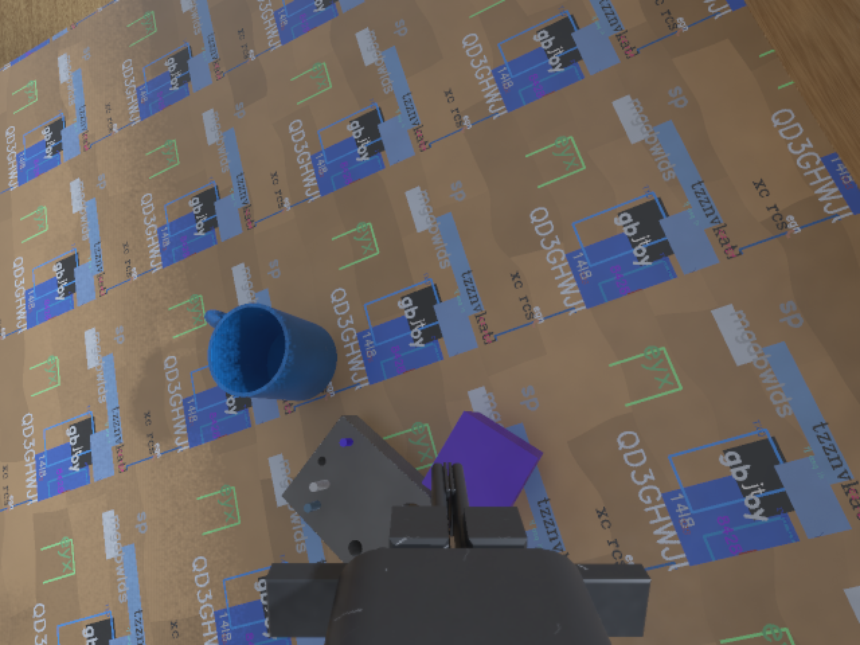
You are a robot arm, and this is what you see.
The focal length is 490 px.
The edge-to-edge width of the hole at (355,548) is 12mm.
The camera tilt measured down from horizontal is 70°.
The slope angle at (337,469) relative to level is 0°.
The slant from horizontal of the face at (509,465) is 0°.
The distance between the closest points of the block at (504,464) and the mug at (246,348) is 126mm.
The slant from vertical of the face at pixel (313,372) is 0°.
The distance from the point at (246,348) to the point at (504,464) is 239mm.
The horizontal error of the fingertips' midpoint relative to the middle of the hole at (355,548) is 142mm.
